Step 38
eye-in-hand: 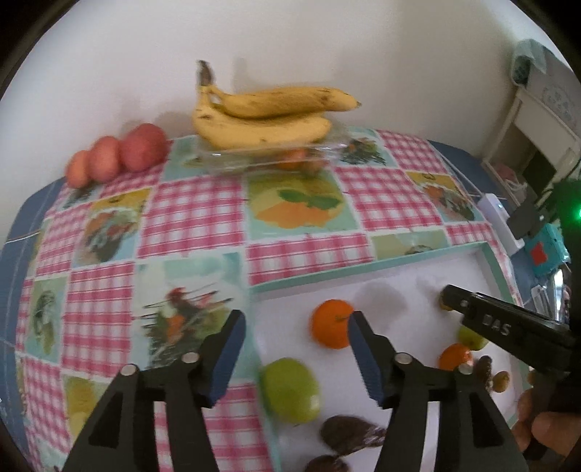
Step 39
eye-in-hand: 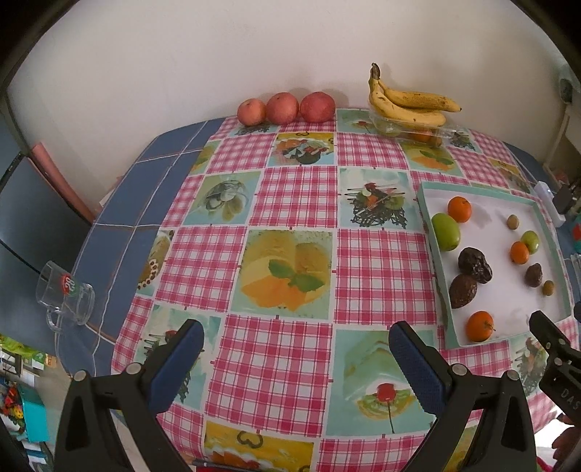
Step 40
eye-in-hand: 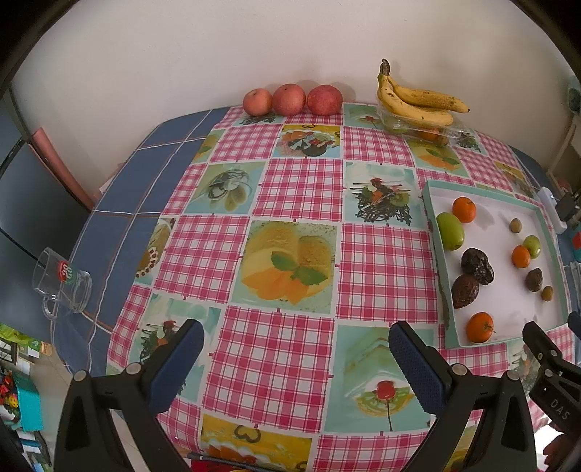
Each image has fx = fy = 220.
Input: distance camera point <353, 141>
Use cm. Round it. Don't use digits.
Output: thirty-six centimetres
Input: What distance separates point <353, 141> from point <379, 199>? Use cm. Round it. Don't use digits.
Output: fourteen centimetres
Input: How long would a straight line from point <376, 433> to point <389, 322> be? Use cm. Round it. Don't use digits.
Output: twelve centimetres
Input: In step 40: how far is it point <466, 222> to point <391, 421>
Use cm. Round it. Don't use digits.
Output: twenty-eight centimetres
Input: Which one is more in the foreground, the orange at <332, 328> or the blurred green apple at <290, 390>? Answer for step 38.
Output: the blurred green apple
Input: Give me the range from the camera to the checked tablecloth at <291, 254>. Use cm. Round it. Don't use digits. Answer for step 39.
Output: twenty-eight centimetres
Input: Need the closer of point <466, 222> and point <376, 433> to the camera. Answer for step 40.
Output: point <376, 433>
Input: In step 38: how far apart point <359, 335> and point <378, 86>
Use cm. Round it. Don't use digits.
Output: forty-two centimetres
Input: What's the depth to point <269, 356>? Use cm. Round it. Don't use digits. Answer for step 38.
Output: seventeen centimetres
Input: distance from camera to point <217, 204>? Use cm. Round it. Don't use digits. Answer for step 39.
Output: thirty-four centimetres
